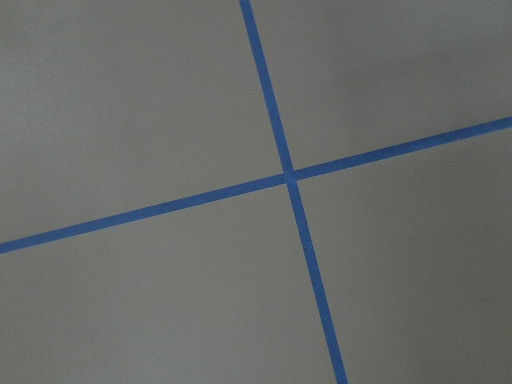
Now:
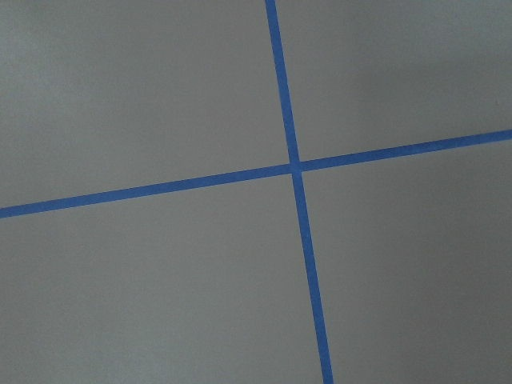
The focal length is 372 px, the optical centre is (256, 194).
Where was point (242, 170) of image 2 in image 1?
[235, 185]
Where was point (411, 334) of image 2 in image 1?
[429, 341]
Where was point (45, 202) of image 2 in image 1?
[34, 236]
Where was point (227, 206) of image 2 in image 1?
[222, 223]
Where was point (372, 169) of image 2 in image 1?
[370, 171]
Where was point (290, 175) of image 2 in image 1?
[285, 185]
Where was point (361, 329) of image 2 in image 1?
[375, 340]
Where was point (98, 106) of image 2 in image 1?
[81, 132]
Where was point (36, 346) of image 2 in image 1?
out of view
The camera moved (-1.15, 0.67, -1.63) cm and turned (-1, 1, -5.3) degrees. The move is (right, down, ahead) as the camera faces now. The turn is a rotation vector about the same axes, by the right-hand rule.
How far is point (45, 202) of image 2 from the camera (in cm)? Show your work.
Same point in image 1: (34, 236)
Lens distortion: small
Corrected for the turn = (34, 236) rotated by (1, -1, 5.3) degrees = (23, 209)
Shift in x = 23 - 45 = -22 px
Pixels from centre = 23 - 256 = -233 px
Depth = (focal length * move right - pixels from centre * move ahead) / shift = (372 * (-1.15) - (-233) * (-1.63)) / (-22) = (-427.8 - 379.79) / (-22) = -807.59 / (-22) = 36.7 cm
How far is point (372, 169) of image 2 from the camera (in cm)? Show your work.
Same point in image 1: (370, 171)
Lens distortion: small
Corrected for the turn = (370, 171) rotated by (1, -1, 5.3) degrees = (365, 175)
Shift in x = 365 - 372 = -7 px, too small to triangulate
Depth: about 36.6 cm
